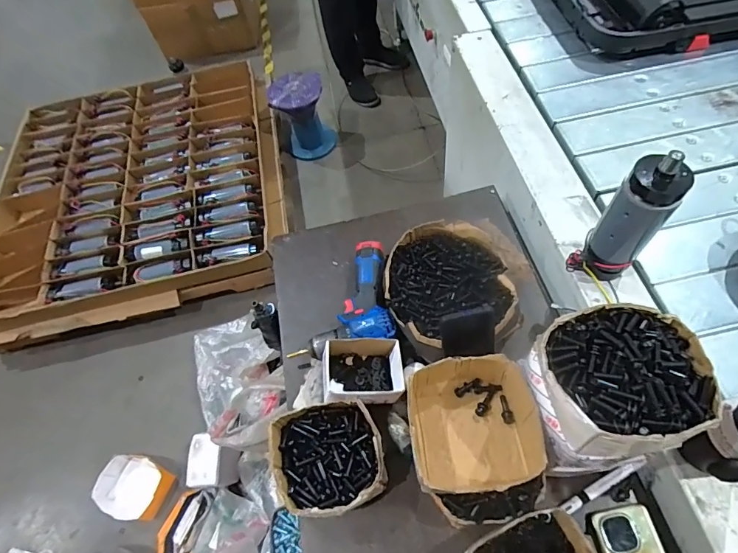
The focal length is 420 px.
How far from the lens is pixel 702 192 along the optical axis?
0.72 m

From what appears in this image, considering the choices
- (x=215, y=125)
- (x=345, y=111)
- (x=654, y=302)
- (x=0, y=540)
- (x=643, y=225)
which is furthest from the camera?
(x=345, y=111)

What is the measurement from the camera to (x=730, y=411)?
433 millimetres

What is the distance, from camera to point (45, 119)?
1841 millimetres

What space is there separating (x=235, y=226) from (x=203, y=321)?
0.39 meters

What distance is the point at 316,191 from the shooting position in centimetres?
174.0

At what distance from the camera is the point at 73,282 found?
138.1cm

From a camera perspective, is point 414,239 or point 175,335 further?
point 175,335

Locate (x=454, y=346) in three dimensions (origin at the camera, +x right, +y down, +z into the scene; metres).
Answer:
(0.129, 0.104, 0.617)

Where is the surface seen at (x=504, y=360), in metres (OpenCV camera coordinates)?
(0.177, 0.110, 0.537)

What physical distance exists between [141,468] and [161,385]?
0.35 meters

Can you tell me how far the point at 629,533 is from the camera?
20.98 inches

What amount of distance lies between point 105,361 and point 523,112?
159.3cm

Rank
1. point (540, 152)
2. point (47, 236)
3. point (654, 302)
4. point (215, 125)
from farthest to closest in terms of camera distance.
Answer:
point (215, 125) > point (47, 236) > point (540, 152) > point (654, 302)

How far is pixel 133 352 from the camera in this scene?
1574mm

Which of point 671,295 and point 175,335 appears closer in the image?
point 671,295

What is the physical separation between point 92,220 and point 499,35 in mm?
1435

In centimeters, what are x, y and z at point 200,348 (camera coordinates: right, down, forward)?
(-51.7, 22.3, 132.0)

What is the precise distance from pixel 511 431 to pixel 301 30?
261.8 cm

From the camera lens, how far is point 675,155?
0.48m

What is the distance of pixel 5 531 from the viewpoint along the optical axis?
1.20 meters

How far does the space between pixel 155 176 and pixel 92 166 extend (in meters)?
0.29

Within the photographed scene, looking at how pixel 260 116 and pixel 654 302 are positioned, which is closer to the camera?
pixel 654 302
